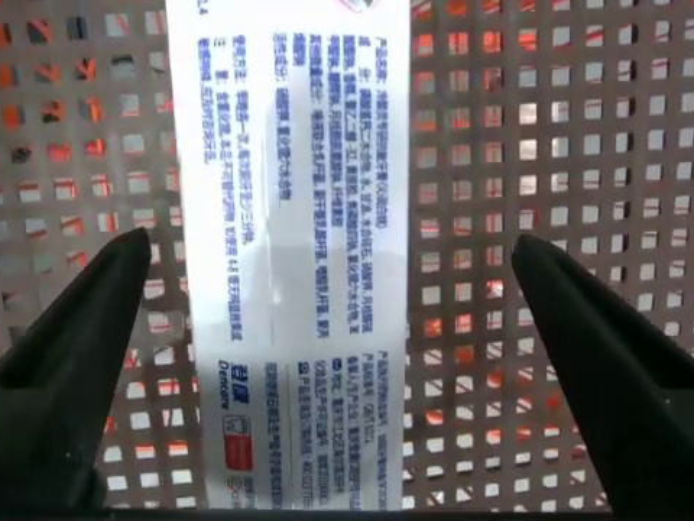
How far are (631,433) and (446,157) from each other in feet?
0.31

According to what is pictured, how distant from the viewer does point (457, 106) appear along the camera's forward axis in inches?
6.03

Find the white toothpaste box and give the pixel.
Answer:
[281, 217]

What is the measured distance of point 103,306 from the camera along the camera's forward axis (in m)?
0.09

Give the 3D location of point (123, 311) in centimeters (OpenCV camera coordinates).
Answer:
(-5.2, 1.2, 10.6)

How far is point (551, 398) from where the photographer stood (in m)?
0.18

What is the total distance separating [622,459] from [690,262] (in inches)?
4.88

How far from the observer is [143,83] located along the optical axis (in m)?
0.14

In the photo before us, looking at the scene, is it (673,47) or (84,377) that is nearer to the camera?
(84,377)

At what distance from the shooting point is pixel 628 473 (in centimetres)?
9.0

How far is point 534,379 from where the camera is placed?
18.0 cm

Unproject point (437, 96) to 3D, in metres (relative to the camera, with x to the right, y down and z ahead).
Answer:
(0.028, -0.051, 0.151)

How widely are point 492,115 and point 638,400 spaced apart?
0.327ft

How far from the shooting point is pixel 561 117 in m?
0.16

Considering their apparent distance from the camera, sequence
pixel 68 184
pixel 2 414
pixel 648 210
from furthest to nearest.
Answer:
pixel 648 210 > pixel 68 184 > pixel 2 414

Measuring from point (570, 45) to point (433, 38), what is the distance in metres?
0.05

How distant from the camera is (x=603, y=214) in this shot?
6.85 inches

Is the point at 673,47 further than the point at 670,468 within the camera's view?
Yes
